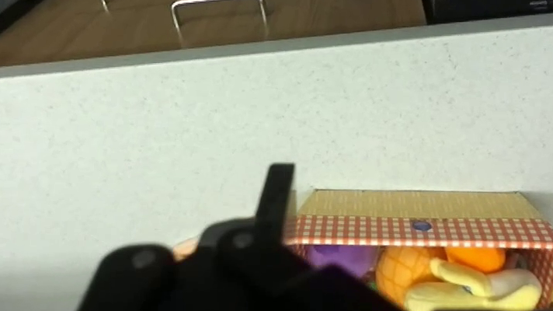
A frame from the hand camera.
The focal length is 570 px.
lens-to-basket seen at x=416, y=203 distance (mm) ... 587
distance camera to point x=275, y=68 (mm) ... 544
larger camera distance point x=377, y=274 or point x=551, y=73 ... point x=377, y=274
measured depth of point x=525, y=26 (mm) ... 493
